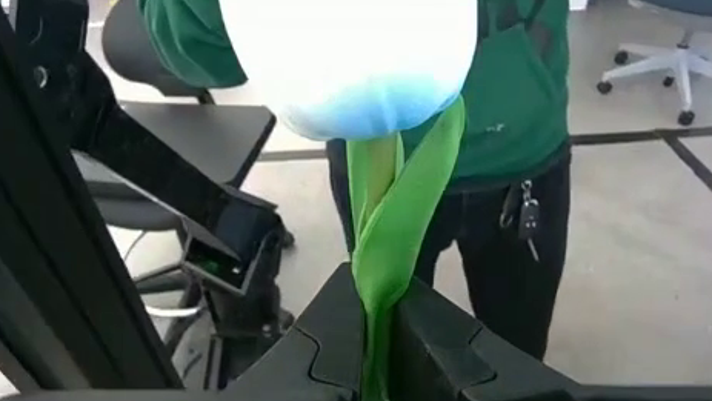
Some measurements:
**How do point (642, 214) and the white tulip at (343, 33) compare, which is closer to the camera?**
the white tulip at (343, 33)

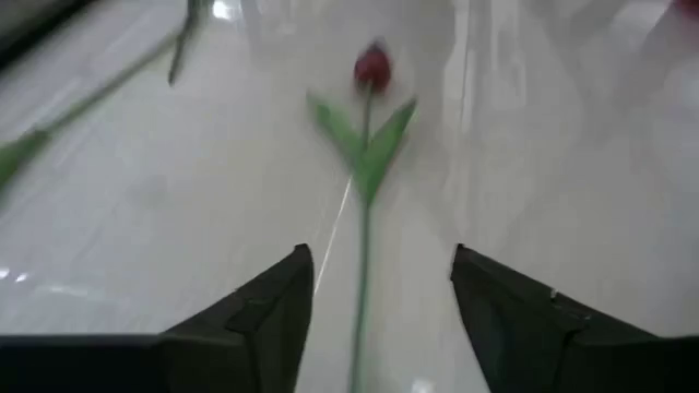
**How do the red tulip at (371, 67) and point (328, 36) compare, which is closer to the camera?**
the red tulip at (371, 67)

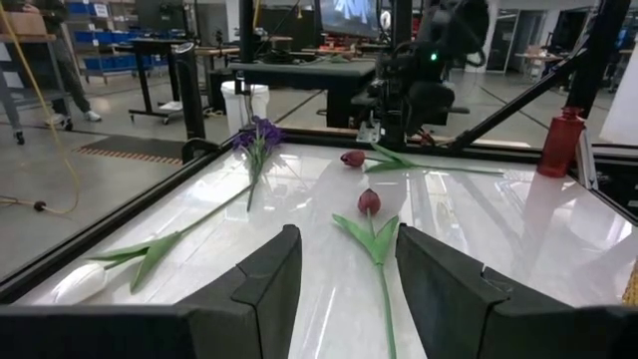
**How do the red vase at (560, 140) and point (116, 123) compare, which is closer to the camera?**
the red vase at (560, 140)

